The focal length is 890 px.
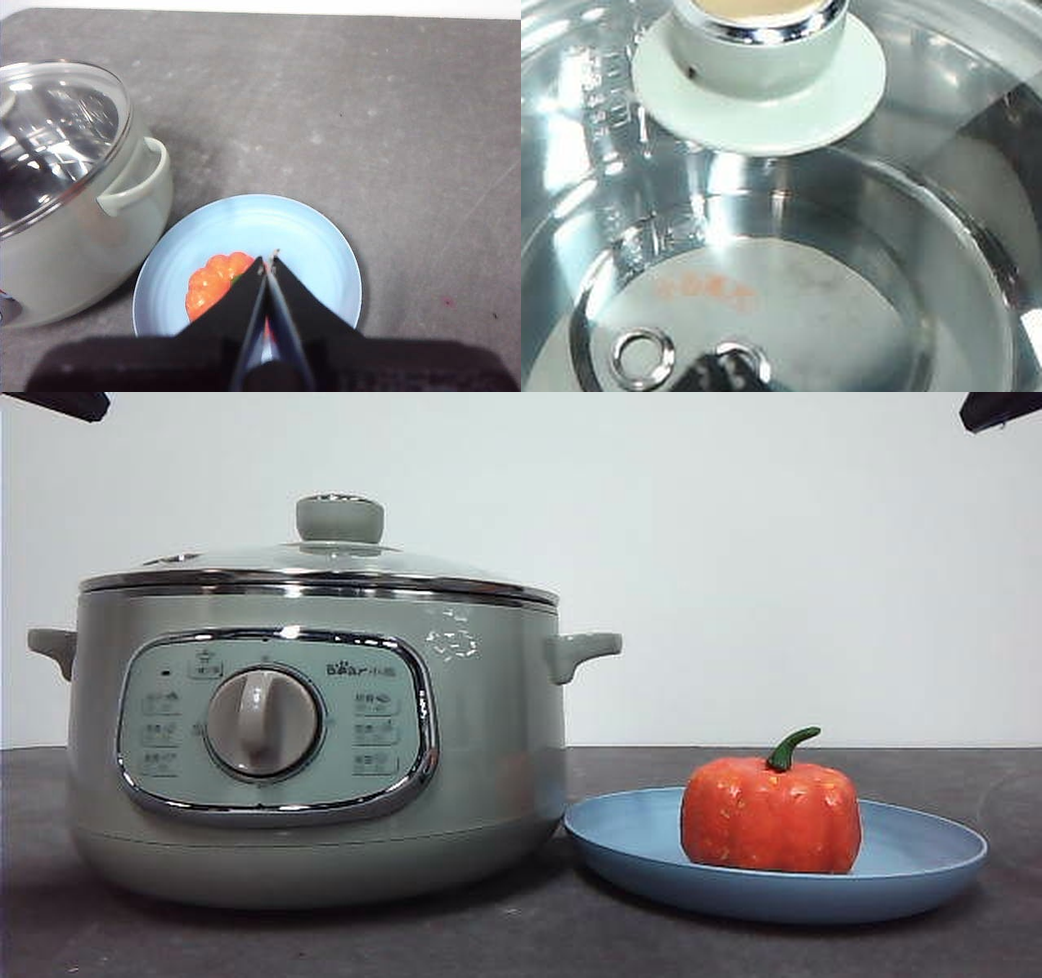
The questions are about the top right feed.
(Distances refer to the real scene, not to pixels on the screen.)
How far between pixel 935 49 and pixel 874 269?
100 mm

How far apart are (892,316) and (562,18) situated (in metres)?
0.176

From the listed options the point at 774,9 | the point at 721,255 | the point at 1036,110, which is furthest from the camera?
the point at 721,255

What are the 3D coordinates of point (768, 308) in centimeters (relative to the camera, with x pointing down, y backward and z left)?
(4.7, -36.9, 0.5)

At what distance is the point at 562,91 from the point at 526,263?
6.5cm

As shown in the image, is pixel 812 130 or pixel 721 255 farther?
pixel 721 255

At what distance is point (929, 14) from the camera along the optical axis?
1.051ft

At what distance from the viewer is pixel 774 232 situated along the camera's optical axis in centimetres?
39.2

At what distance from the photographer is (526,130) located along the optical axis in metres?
0.314

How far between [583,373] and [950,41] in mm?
184

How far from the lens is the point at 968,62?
12.41 inches

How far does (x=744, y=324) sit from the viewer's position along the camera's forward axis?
36.4 centimetres

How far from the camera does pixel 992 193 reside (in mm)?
320

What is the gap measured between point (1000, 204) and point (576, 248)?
15.9 cm

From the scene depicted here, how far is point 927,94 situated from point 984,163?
0.107 ft

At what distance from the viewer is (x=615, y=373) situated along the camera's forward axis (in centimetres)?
34.7

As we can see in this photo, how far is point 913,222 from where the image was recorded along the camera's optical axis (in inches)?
14.06

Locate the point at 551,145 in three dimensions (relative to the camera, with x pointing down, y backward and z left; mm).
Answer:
(-18, -322, 85)

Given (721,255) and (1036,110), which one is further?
(721,255)

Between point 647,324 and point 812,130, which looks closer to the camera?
point 812,130

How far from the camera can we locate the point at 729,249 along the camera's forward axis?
1.270 feet

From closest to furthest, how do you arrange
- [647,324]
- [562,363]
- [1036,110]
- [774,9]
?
[774,9]
[1036,110]
[562,363]
[647,324]

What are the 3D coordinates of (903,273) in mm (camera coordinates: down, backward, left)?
(32, -367, -50)
